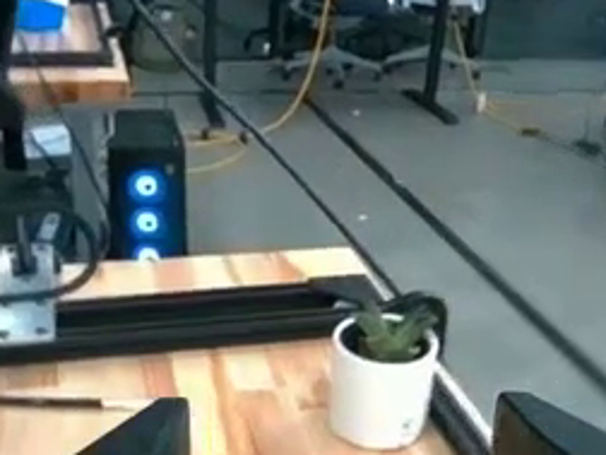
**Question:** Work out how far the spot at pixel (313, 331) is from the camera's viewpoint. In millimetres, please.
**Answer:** Approx. 697 mm.

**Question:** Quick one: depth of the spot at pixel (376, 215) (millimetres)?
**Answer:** Approx. 3231 mm.

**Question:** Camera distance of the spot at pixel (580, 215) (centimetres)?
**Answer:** Approx. 337.4 cm.

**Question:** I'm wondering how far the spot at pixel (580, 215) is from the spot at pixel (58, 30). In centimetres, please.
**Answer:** Approx. 234.7 cm.

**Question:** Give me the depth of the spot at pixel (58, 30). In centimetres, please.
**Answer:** Approx. 187.3 cm.

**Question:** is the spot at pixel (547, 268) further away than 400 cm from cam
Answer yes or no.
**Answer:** No.

